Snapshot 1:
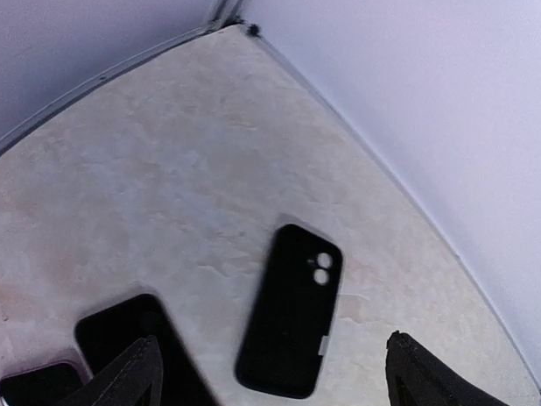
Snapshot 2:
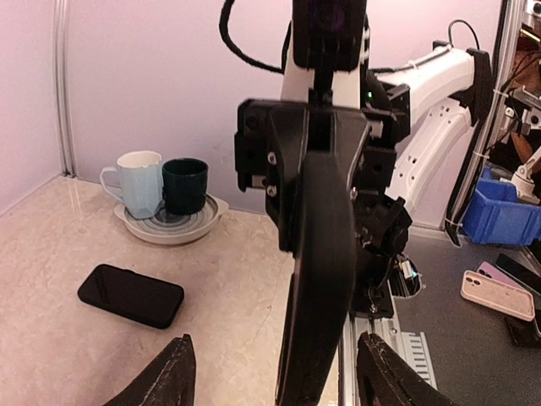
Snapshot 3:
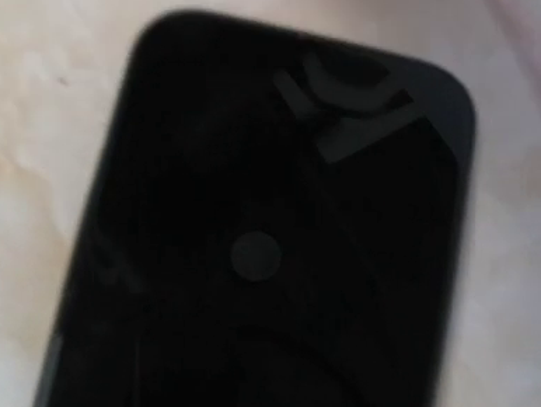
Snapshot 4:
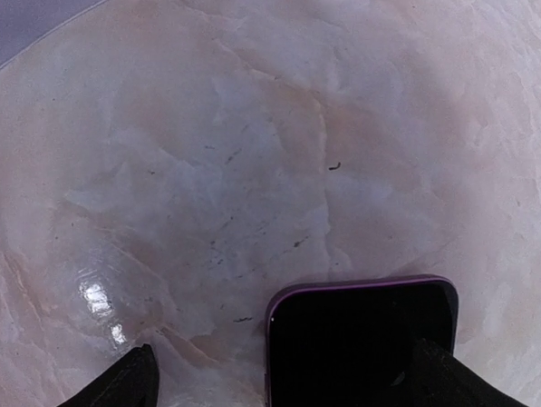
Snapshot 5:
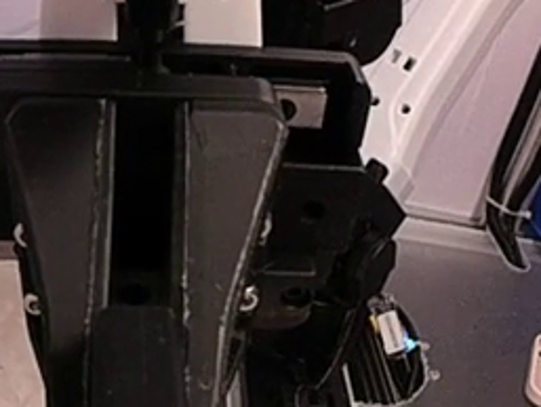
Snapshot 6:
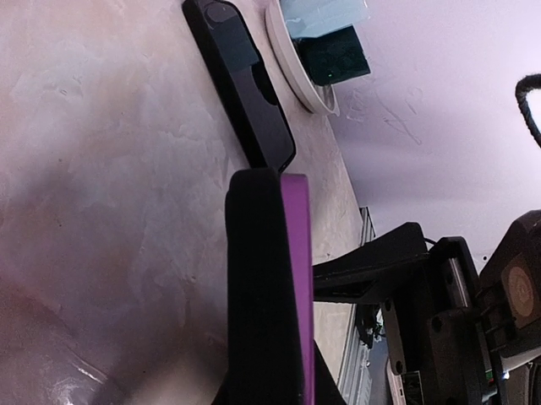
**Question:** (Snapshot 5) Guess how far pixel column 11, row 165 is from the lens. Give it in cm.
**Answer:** 13.1 centimeters.

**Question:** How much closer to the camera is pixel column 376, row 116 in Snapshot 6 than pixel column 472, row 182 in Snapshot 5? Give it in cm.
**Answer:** 17.6 centimeters.

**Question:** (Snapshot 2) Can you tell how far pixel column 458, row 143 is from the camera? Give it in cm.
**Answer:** 55.9 centimeters.

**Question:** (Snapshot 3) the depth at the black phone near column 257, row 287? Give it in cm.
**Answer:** 13.6 centimeters.

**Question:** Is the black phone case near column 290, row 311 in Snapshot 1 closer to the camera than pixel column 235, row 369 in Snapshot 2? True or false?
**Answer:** True.

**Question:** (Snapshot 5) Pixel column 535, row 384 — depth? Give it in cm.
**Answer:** 52.7 centimeters.

